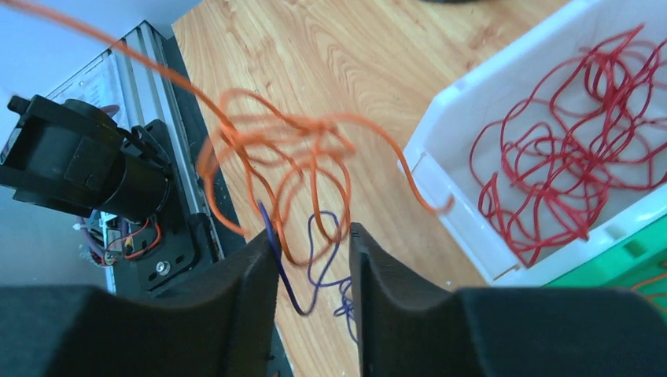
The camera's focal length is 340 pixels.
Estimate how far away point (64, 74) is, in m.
0.533
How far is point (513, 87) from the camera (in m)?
0.226
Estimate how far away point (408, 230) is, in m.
0.269
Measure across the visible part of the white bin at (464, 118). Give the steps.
True size ≈ 12.3 cm
Edge pixels: (509, 45), (637, 230)
Size in pixels = √((637 − 509)² + (230 − 45)²) = 225 px
